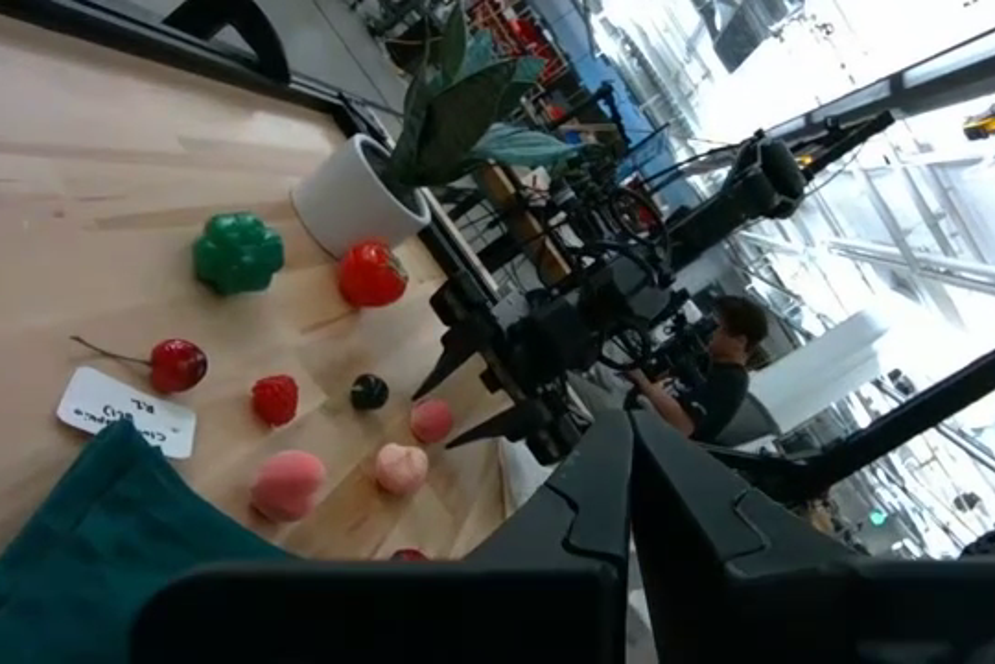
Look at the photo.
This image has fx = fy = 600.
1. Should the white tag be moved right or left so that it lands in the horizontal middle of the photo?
Right
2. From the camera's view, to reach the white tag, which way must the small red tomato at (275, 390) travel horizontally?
Left
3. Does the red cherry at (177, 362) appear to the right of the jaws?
No
